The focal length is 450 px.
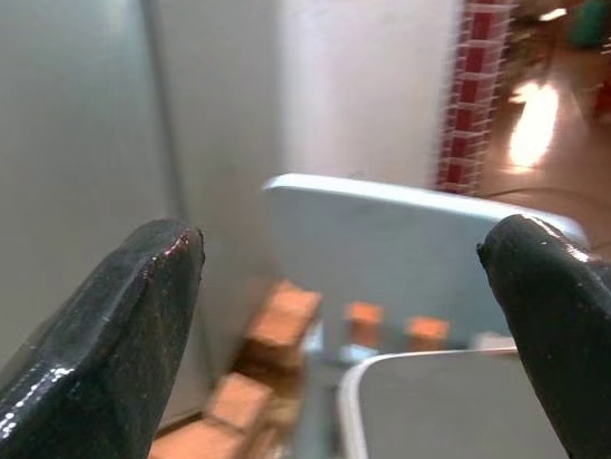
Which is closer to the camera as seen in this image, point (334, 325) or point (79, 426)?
point (79, 426)

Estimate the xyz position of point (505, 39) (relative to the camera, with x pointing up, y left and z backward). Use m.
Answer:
(0.293, -0.309, -0.677)

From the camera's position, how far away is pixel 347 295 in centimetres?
59.5

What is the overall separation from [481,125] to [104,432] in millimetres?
796

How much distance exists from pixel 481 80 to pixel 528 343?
728mm

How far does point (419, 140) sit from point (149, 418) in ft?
2.69

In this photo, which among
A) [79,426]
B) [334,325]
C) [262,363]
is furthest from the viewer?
[262,363]

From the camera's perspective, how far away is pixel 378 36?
30.63 inches

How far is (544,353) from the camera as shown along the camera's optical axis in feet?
0.27

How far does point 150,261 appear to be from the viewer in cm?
7.5

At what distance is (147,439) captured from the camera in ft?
0.25

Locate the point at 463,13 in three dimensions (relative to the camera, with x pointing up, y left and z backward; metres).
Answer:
(0.335, -0.246, -0.682)

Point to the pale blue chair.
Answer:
(402, 228)

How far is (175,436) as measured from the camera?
2.413 feet

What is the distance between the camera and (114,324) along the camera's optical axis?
63 millimetres

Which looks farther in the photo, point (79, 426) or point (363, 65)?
point (363, 65)

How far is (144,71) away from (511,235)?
0.47 m

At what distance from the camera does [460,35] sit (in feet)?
2.30
